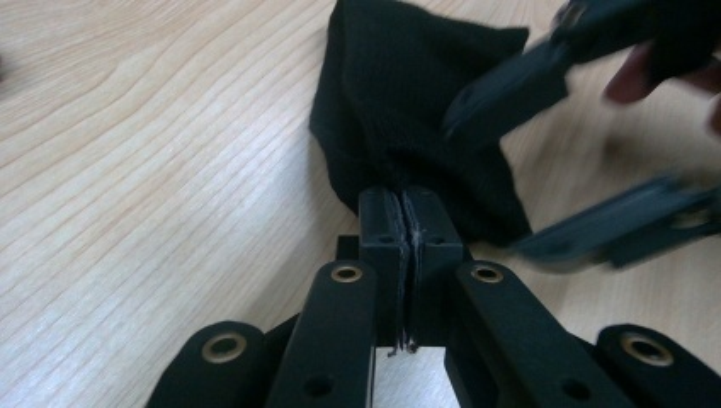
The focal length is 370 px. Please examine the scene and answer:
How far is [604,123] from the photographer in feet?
0.624

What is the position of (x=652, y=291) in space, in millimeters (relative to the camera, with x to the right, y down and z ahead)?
(115, 34, 144)

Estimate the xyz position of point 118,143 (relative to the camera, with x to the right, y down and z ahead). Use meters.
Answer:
(-0.085, -0.021, 0.129)

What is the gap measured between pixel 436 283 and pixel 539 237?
2.7cm

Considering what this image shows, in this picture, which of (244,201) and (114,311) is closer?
(114,311)

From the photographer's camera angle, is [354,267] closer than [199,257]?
Yes

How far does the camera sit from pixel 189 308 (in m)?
0.108

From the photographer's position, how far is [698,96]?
0.724 feet

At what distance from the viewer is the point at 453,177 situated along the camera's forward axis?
126mm

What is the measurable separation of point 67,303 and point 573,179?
0.193 meters

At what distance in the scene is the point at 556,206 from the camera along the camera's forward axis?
156mm

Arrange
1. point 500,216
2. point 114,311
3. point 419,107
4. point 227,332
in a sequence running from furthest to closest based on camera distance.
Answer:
point 419,107, point 500,216, point 114,311, point 227,332

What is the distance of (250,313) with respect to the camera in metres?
0.111

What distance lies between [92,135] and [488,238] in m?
0.142

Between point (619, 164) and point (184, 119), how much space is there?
7.72 inches

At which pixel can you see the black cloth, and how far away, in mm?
(408, 94), 153 mm

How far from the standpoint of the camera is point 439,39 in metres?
0.172

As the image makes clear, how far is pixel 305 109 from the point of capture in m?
0.153
